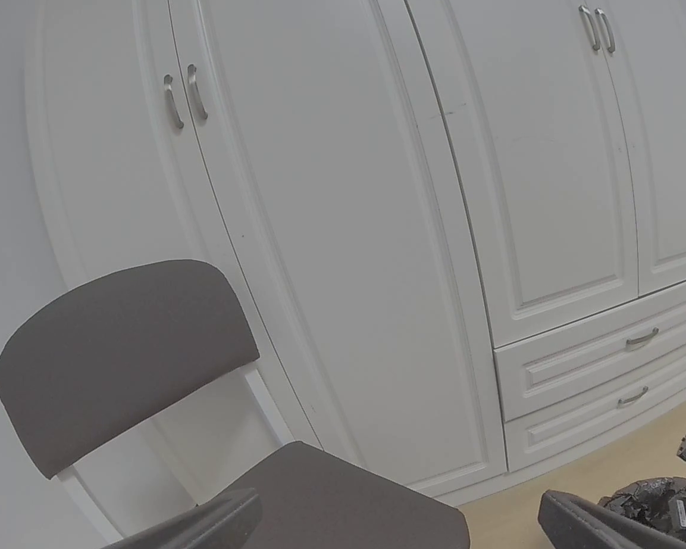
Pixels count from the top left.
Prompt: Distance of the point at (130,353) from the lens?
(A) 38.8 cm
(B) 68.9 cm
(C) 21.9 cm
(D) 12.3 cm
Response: A

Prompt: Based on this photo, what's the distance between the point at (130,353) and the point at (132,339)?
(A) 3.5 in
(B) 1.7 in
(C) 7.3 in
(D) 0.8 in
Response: D

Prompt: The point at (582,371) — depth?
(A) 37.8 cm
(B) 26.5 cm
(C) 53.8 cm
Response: C

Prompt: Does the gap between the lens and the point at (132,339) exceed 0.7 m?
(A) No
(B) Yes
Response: A

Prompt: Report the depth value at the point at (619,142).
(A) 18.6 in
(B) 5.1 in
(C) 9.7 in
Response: A

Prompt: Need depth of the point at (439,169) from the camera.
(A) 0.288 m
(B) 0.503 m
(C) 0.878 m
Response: B

